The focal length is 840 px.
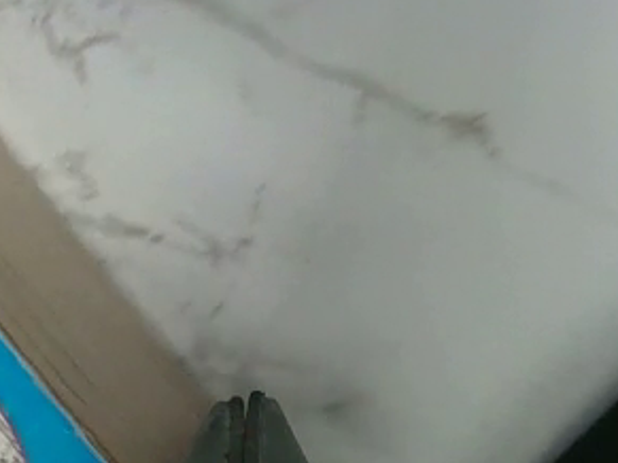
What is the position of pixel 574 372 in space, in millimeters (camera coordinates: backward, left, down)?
(-124, -39, 21)

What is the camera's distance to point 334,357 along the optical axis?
14.0 centimetres

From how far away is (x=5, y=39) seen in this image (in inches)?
5.89

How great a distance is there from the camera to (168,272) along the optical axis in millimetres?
150

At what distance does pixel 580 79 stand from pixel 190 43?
0.195 ft

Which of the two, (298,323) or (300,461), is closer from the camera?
(300,461)

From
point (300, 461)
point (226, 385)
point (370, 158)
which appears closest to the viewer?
point (300, 461)

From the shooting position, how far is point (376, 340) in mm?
136

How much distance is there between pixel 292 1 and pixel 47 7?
0.152 feet

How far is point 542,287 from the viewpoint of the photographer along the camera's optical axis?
0.123 m

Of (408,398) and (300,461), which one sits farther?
(408,398)

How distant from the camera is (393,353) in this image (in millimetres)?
136

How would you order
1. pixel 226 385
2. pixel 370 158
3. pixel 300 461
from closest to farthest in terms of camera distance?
pixel 300 461 < pixel 370 158 < pixel 226 385

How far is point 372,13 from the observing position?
0.122 m

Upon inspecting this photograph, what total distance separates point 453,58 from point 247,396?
70mm

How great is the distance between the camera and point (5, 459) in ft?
0.457

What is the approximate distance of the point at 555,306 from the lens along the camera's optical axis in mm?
123

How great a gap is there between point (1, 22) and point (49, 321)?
0.054 metres

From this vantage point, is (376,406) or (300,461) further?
(376,406)

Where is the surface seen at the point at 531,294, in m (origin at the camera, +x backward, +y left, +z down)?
(-0.124, -0.032, 0.009)

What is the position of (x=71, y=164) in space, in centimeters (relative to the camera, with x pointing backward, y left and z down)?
(-15.2, 4.4, -1.2)

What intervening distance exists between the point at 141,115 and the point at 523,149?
0.208 feet
